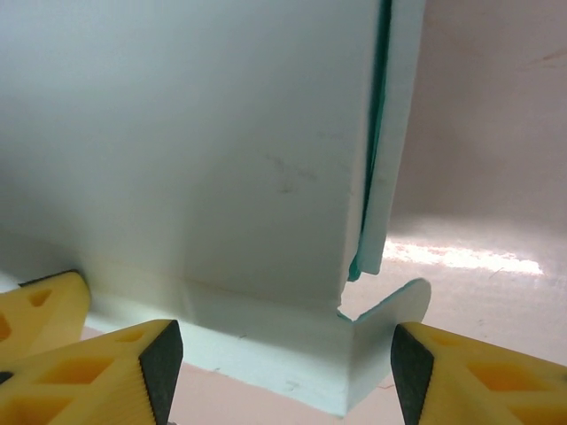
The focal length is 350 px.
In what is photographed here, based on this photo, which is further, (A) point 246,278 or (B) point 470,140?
(B) point 470,140

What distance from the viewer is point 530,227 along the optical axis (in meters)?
0.115

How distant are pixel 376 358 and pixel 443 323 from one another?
5.7cm

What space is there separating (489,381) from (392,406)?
0.109 metres

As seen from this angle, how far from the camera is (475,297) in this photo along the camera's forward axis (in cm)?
13.0

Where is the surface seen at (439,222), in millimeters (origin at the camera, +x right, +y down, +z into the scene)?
(57, 4, 125)

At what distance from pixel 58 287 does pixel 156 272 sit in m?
0.029

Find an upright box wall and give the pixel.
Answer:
[196,150]

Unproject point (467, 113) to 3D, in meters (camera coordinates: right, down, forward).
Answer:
(0.059, -0.032, 0.110)

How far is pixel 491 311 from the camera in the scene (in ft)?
0.426

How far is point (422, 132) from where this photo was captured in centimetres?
11.7

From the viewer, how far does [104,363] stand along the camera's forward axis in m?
0.070

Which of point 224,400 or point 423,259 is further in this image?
point 224,400

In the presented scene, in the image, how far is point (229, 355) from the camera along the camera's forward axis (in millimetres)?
102

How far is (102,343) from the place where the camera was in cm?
7.5

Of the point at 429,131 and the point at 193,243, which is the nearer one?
the point at 193,243

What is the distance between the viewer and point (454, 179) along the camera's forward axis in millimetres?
118

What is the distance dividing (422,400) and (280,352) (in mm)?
36
